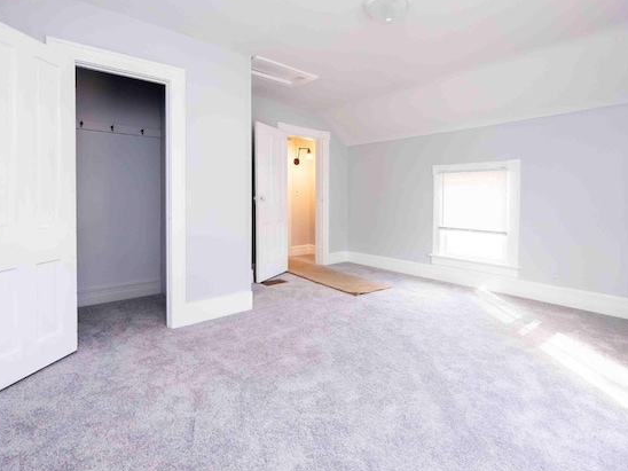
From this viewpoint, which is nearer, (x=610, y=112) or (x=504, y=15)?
(x=504, y=15)

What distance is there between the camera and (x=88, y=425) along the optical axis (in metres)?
1.53

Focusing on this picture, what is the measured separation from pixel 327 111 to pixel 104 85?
2.99 m

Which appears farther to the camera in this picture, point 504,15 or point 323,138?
point 323,138

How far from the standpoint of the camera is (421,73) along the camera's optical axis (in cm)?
363

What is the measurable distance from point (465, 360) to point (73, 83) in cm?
321

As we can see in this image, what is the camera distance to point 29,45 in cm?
186

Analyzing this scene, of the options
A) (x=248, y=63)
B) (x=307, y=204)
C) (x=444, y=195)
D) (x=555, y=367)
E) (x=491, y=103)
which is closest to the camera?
(x=555, y=367)

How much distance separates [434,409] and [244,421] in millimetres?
959

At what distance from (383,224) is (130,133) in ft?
12.0

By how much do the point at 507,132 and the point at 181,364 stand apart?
159 inches

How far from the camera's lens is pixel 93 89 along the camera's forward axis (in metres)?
3.21

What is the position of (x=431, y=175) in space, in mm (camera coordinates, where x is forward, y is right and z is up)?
(4682, 1575, 808)

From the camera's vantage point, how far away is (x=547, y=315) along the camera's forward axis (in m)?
3.27

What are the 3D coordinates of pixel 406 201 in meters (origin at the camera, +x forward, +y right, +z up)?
(5.00, 1.32, 0.50)

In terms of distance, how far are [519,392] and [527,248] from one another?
7.74 feet

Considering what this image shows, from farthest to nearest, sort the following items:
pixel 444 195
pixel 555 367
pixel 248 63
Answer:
pixel 444 195, pixel 248 63, pixel 555 367

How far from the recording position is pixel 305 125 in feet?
16.9

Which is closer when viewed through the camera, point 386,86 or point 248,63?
point 248,63

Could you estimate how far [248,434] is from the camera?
1527 millimetres

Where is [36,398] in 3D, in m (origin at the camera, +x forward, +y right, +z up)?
(1.73, -1.49, -0.87)

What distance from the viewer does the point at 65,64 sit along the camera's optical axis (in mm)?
2097

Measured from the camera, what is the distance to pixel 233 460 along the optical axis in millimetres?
1373
